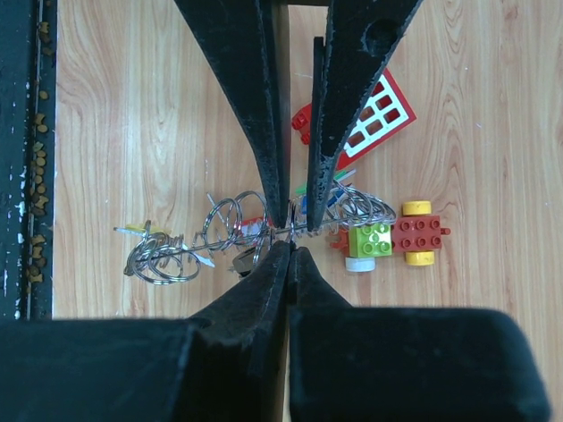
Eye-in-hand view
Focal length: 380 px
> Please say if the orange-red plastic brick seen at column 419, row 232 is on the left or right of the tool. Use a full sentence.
Relative to the end effector, the orange-red plastic brick seen at column 419, row 232 falls on the right.
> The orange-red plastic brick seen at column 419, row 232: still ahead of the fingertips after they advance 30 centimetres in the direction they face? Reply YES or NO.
NO.
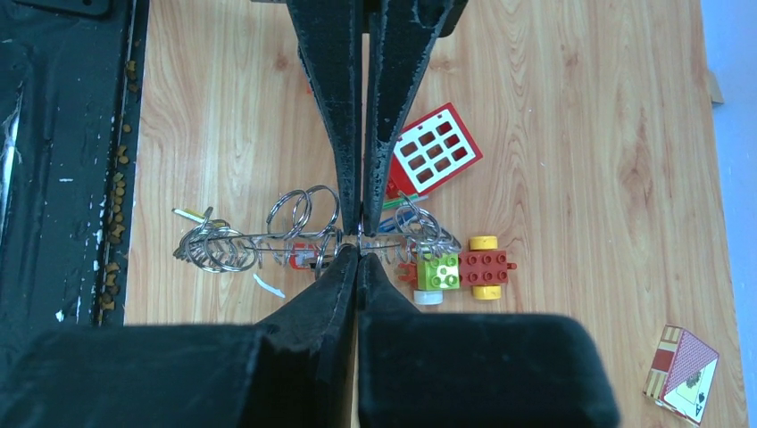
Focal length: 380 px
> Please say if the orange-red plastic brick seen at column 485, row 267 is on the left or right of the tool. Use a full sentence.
Relative to the end effector, the orange-red plastic brick seen at column 485, row 267 falls on the right.
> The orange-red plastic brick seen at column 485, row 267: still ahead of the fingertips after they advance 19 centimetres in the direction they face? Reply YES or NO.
NO.
